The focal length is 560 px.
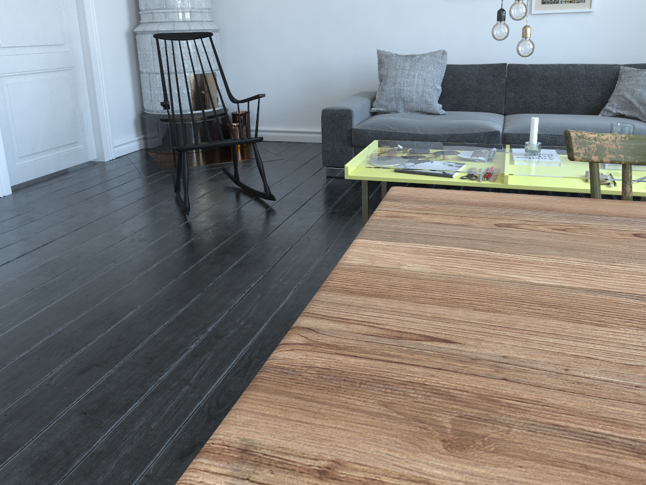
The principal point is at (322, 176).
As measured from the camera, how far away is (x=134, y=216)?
316 centimetres

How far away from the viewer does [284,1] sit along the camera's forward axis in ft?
15.9

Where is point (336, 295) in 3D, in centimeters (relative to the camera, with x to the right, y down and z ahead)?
(2, 13, 62)

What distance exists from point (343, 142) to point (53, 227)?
72.3 inches

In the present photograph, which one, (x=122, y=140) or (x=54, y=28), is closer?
(x=54, y=28)

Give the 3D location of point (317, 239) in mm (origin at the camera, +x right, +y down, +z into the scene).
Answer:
(-29, 312, 2732)

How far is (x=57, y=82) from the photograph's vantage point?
13.5 feet

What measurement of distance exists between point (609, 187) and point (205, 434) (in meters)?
1.76

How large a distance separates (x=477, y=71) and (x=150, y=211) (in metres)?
2.53

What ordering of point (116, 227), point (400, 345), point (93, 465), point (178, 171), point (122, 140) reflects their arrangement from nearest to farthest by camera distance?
point (400, 345) < point (93, 465) < point (116, 227) < point (178, 171) < point (122, 140)

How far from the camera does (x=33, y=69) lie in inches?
154

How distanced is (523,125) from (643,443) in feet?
10.7

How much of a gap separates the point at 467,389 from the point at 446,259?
264 millimetres

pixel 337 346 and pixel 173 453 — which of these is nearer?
pixel 337 346

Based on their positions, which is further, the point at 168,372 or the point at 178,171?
the point at 178,171

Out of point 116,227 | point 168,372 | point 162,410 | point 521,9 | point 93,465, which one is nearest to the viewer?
point 93,465

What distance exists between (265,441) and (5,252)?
107 inches

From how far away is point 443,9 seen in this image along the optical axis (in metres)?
4.44

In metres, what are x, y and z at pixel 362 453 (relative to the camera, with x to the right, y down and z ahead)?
(0.03, 0.20, 0.39)

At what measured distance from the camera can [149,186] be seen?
148 inches

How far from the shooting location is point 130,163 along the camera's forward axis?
4455 millimetres

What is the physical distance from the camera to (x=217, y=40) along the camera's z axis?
4849mm

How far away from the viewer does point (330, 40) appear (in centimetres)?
479
